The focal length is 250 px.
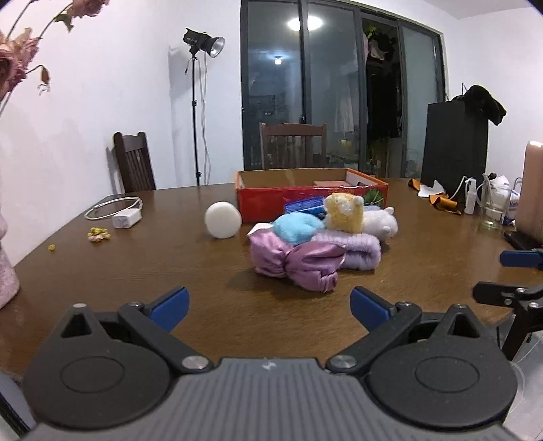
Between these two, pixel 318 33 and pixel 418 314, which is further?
pixel 318 33

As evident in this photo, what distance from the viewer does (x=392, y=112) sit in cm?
269.4

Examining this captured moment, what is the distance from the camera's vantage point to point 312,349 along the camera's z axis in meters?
0.206

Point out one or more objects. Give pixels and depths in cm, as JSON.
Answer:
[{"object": "folded lilac towel", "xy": [356, 249], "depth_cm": 31.8}, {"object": "light blue plush", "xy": [299, 229], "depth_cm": 38.4}, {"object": "white round ball", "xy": [223, 219], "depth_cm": 41.9}, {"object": "red cardboard box", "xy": [272, 200], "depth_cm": 48.5}, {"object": "black box", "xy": [455, 146], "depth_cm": 61.0}, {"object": "yellow fuzzy toy", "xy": [344, 212], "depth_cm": 33.5}]

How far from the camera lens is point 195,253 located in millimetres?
384

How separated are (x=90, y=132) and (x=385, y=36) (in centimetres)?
326.4

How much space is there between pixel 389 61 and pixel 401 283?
10.971ft

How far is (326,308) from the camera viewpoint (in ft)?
0.851

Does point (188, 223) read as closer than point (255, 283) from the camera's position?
No

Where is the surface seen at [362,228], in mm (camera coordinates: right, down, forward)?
(140, 3, 369)

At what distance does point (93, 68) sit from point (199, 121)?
4.307 feet

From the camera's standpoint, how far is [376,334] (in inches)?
2.85

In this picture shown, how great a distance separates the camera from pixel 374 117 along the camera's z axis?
2.762m

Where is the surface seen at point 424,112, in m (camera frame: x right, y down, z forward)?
(1.699, -1.261, 2.219)

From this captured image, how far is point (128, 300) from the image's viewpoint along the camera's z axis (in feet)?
0.878

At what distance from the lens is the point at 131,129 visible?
104.1cm

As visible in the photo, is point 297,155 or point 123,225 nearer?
point 123,225

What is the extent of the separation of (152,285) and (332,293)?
0.227 m
